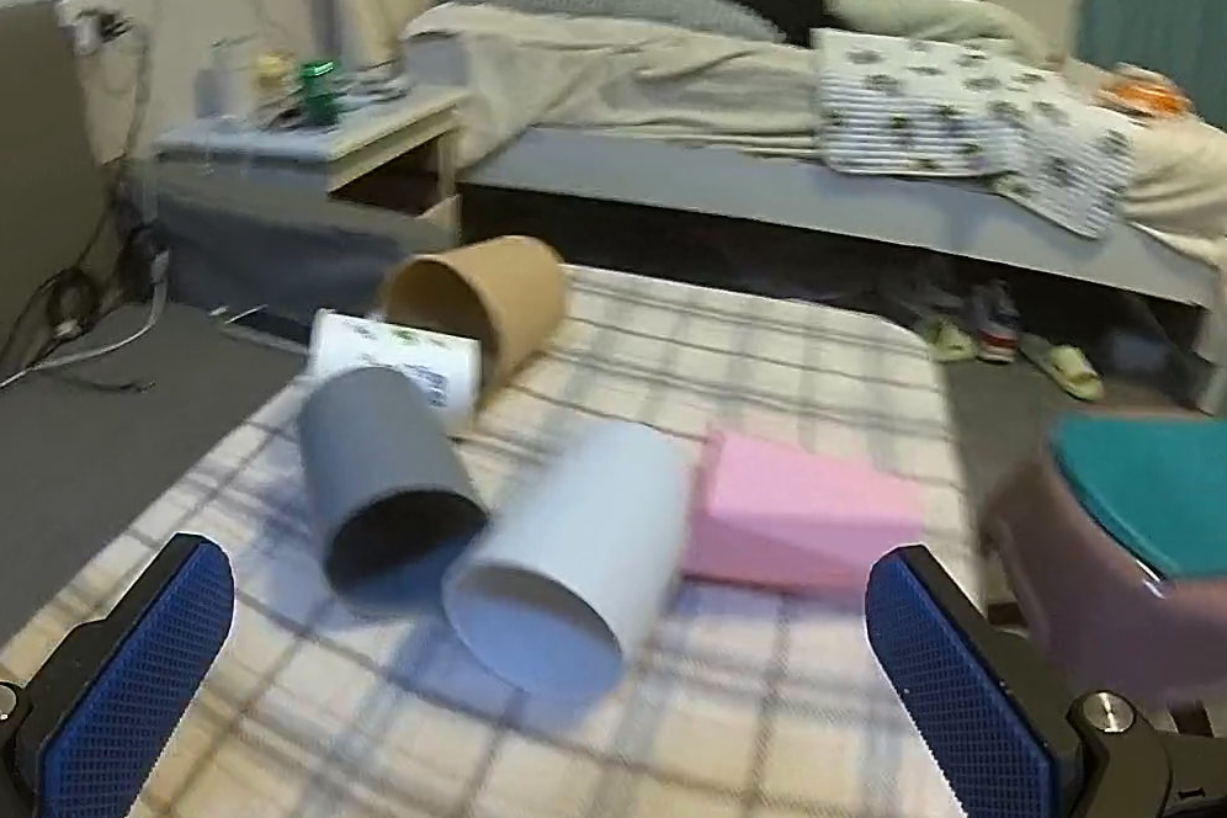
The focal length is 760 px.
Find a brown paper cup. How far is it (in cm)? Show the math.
Location: (503, 293)
Edges: (432, 255), (545, 343)
Size in the image = √((545 - 432)² + (343 - 255)²) = 143 px
True size ≈ 8.3 cm
Distance from the camera = focal length × true size / size in the image = 760 × 8.3 / 143 = 44.1 cm
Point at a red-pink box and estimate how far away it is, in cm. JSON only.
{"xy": [776, 516], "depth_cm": 28.4}
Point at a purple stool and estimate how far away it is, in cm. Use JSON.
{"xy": [1167, 550], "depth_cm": 36.0}
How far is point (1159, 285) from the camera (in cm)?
120.0
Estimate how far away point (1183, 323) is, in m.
1.352
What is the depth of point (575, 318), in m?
0.535
